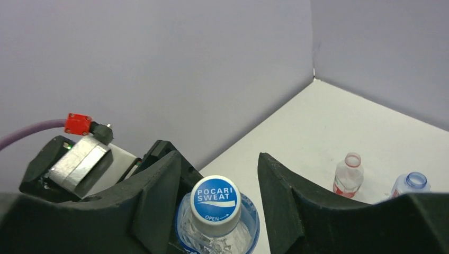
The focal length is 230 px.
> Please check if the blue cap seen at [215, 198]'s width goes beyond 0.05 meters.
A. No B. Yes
A.
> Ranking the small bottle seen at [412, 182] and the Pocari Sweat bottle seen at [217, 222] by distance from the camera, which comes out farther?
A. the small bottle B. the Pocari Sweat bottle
A.
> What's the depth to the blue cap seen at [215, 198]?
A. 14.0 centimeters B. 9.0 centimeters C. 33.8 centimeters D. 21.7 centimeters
A.
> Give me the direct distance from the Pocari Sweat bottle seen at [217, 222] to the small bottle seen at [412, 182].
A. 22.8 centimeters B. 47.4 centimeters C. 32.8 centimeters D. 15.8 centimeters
B.
